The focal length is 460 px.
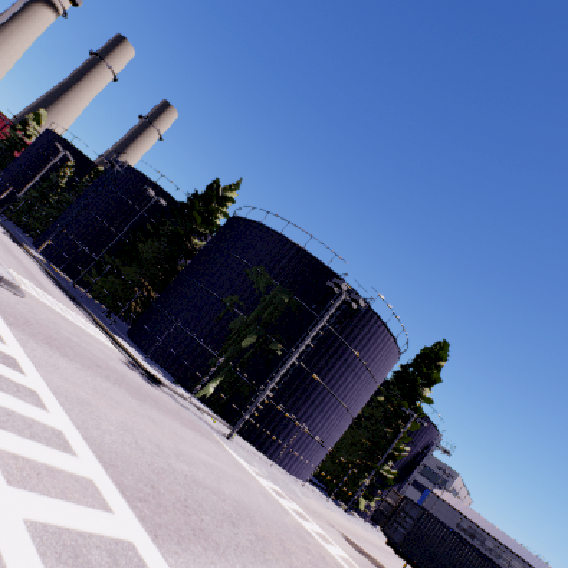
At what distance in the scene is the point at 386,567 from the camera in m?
24.9

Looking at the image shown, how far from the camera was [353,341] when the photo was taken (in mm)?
31350

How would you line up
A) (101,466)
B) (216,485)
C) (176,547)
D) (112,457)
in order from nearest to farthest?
(176,547) < (101,466) < (112,457) < (216,485)

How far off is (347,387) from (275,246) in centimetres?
1106

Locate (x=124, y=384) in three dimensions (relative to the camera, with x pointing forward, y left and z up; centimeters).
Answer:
(1649, 580, -370)

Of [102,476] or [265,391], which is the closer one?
[102,476]

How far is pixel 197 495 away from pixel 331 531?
45.5 ft

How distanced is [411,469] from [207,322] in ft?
102

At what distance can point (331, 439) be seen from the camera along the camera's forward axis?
109ft

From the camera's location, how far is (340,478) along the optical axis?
128 ft

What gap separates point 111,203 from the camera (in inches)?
1791

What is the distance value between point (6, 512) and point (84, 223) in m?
44.1

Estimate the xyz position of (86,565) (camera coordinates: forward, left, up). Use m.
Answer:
(5.03, 2.25, -3.22)

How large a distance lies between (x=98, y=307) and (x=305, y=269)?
60.0ft

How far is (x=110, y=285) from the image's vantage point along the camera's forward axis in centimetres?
3781

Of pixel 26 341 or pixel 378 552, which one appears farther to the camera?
pixel 378 552

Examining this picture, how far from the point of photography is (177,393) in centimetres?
2398

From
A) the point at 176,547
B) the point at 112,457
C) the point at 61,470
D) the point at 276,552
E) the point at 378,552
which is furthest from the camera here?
the point at 378,552

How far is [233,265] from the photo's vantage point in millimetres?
32199

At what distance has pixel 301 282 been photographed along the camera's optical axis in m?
30.8

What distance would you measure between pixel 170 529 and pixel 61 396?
409 cm

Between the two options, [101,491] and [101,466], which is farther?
[101,466]

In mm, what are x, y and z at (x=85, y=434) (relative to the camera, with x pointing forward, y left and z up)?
(8839, 3895, -2986)
